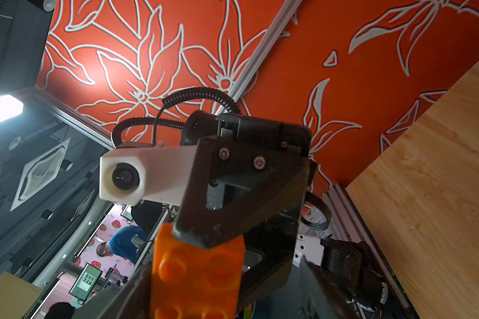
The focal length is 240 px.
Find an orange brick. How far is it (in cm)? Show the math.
Pixel: (197, 276)
Endpoints: (152, 274), (239, 285)
Span in pixels = √((239 − 152)² + (285 − 274)²) = 88 px
Physical span ≈ 3.1 cm
Depth = focal length × physical span ÷ span in pixels = 240 × 3.1 ÷ 88 = 8.5 cm
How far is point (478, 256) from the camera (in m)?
0.37
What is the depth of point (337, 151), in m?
0.72
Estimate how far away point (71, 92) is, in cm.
70.6
